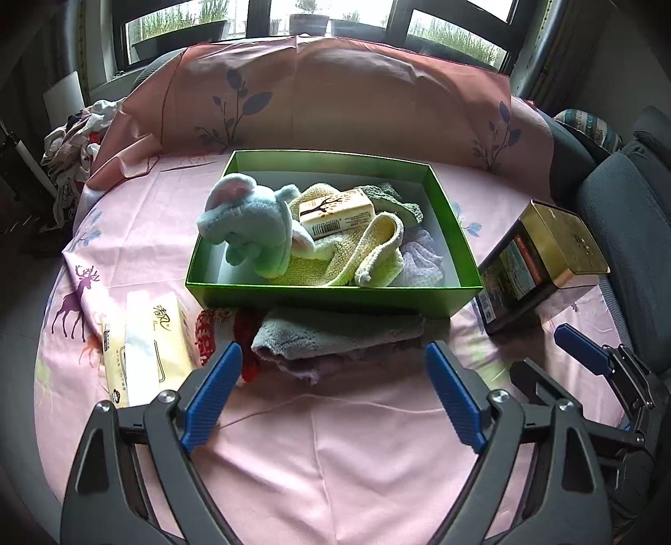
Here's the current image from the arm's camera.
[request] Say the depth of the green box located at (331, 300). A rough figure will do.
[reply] around 22 centimetres
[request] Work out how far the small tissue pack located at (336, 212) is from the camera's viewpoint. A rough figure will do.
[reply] around 25 centimetres
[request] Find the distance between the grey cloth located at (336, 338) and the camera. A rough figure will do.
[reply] around 21 centimetres
